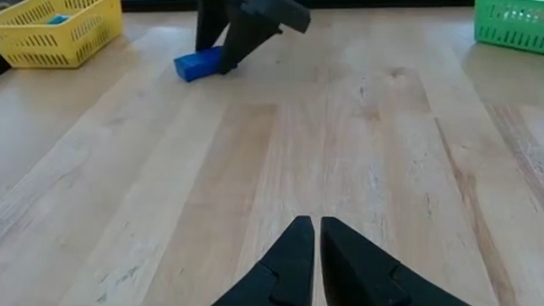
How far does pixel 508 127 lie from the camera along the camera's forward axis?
302mm

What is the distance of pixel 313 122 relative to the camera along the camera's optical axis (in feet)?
1.08

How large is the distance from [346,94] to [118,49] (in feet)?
1.02

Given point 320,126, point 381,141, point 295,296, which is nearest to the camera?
point 295,296

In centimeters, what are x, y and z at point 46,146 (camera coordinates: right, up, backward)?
(-19.8, 0.6, -32.9)

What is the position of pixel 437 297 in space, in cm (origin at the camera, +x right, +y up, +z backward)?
(2.8, -2.4, -6.1)

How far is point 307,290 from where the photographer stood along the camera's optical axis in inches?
2.54

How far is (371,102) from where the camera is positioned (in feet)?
1.14

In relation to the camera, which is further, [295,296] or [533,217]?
[533,217]

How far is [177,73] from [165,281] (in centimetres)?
27.2

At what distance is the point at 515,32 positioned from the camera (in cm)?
40.2

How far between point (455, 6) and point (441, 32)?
0.355 ft

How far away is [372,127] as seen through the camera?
1.033 feet

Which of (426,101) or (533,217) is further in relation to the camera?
(426,101)

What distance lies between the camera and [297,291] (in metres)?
0.06

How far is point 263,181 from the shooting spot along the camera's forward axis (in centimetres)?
27.2

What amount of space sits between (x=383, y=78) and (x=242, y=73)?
15.1 centimetres

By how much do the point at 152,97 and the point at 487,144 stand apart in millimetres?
311

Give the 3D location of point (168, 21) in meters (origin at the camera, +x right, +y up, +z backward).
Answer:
(-0.157, 0.199, -0.570)

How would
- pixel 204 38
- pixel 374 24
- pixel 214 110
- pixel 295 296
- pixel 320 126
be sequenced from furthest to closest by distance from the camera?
1. pixel 374 24
2. pixel 204 38
3. pixel 214 110
4. pixel 320 126
5. pixel 295 296

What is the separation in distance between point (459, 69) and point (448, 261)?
10.02 inches

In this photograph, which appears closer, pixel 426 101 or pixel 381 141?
pixel 381 141

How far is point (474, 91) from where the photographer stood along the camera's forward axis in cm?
35.0
